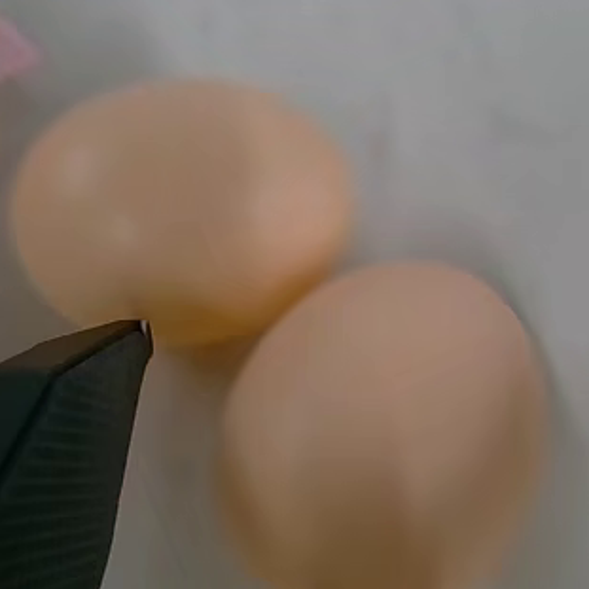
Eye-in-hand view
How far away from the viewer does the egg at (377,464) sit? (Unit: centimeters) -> Estimated at 10 centimeters.
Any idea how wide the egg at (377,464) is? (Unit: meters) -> Around 0.05 meters, I'd say.
